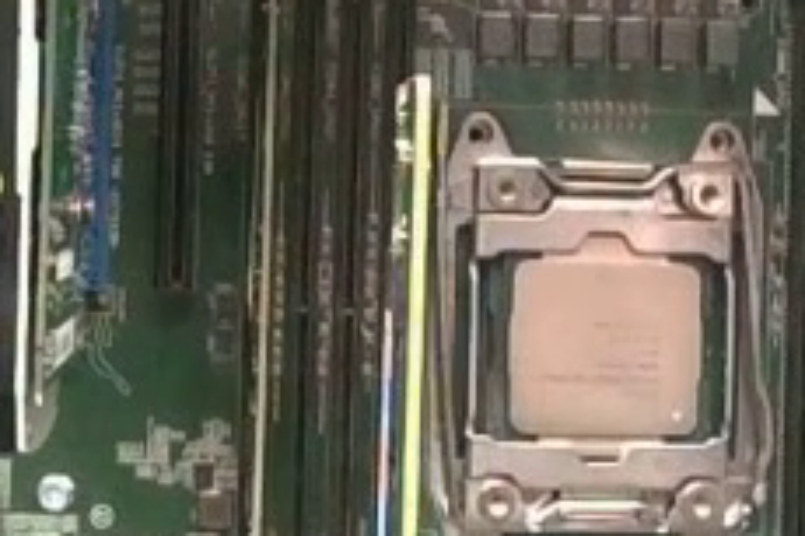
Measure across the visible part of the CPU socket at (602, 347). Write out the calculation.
Physical size: about 8.3 cm
Edges: (602, 162), (602, 534)
Apparent size = 534 - 162 = 372 px
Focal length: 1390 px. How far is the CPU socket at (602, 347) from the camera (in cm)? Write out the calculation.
Depth = focal length * physical size / apparent size = 1390 * 8.3 / 372 = 31.0 cm
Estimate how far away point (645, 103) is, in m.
0.318
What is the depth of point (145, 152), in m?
0.312
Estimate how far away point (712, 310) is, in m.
0.315
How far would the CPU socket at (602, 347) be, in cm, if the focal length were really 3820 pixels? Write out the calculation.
Depth = focal length * physical size / apparent size = 3820 * 8.3 / 372 = 85.2 cm
